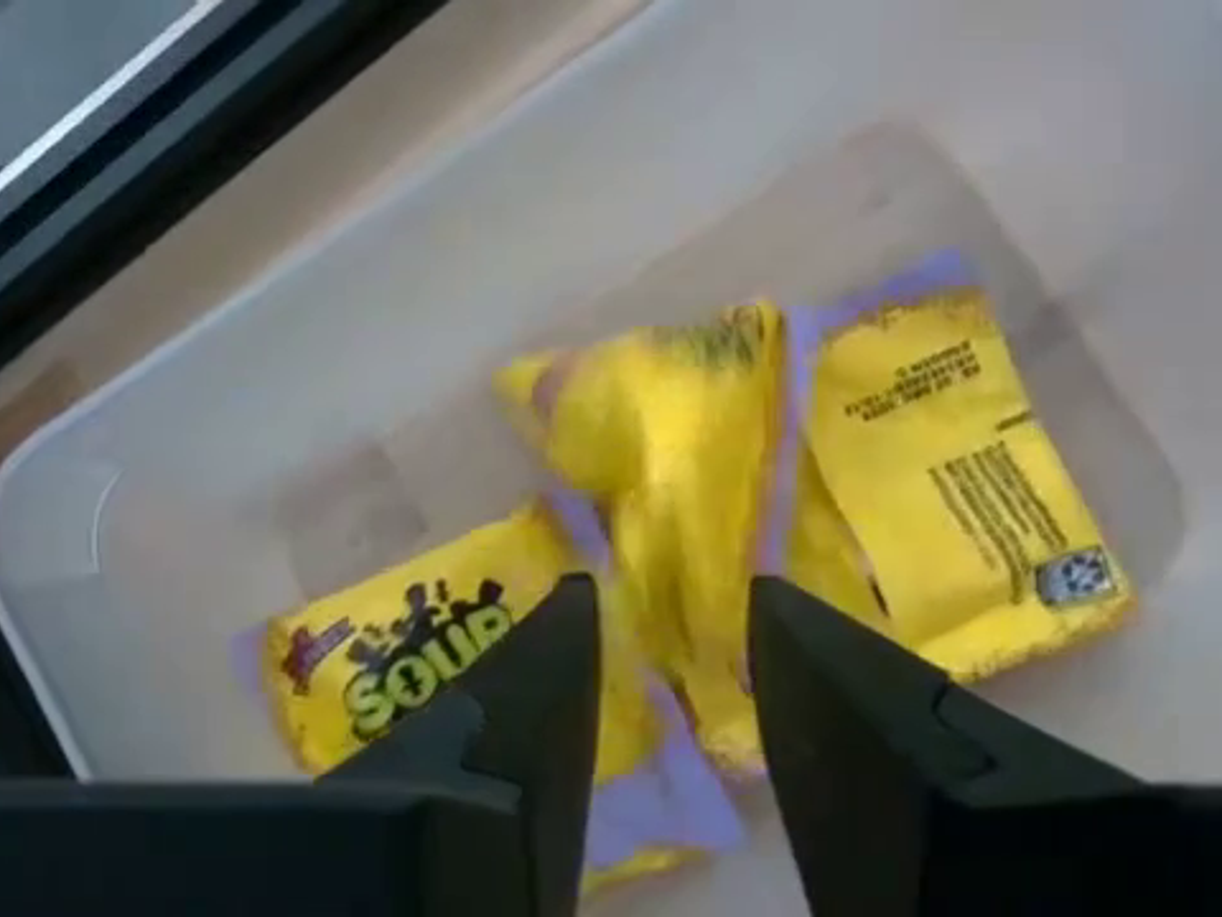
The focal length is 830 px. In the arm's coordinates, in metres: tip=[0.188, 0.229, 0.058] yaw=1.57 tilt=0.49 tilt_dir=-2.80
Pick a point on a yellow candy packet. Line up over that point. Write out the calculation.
Yellow candy packet: pixel (1004, 584)
Where the gripper would land: (698, 595)
Offset right in the picture ≈ 0.054 m
Offset up in the picture ≈ 0.002 m
Picture right, in the arm's axes = (cos(yaw), sin(yaw)) = (cos(1.57), sin(1.57)) = (0.001, 1.000)
Picture up, in the arm's axes = (-sin(yaw), cos(yaw)) = (-1.000, 0.001)
Move = offset right * picture right + offset up * picture up = 0.054 * (0.001, 1.000) + 0.002 * (-1.000, 0.001) = (-0.002, 0.054) m
Goal = tip + move = (0.188, 0.229) + (-0.002, 0.054) = (0.186, 0.283) m
Distance to move = sqrt((-0.002)^2 + 0.054^2) = 0.054 m
Already lined up (within 0.02 m)? 0.054 >= 0.02, so no
